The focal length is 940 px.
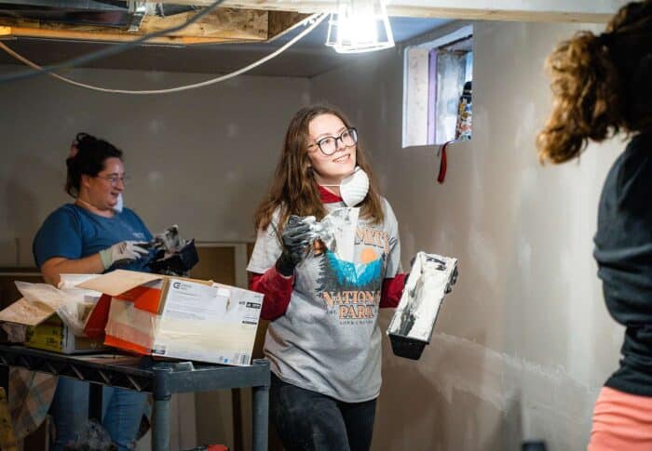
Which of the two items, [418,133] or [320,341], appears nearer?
[320,341]

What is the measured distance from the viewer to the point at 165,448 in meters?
2.35

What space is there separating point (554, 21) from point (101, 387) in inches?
76.5

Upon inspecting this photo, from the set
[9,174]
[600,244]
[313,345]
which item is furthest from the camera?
[9,174]

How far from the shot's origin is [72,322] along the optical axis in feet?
8.94

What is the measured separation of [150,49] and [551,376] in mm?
2527

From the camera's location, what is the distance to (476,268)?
138 inches

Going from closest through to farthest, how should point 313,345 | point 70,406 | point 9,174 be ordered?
point 313,345 < point 70,406 < point 9,174

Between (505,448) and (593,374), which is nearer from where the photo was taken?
(593,374)

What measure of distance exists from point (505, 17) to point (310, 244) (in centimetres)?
83

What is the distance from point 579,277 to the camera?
282cm

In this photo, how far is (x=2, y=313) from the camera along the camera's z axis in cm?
287

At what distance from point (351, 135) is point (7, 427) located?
4.63ft

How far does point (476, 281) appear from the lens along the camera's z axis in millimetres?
3516

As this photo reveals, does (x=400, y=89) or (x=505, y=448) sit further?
(x=400, y=89)

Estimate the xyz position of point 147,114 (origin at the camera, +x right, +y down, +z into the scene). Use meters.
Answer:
(-0.99, -0.61, 5.20)

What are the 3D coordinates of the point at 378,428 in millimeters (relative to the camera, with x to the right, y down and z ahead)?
(250, 964, 4449)

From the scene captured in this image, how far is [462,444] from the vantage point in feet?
11.9

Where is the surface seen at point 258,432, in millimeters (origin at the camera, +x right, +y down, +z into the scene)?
(-180, 554, 2500)

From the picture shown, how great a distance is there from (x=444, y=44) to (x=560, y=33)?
1.21m

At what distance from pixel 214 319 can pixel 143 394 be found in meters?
1.18

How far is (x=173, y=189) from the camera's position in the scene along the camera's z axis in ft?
17.2

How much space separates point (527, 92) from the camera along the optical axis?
316 centimetres
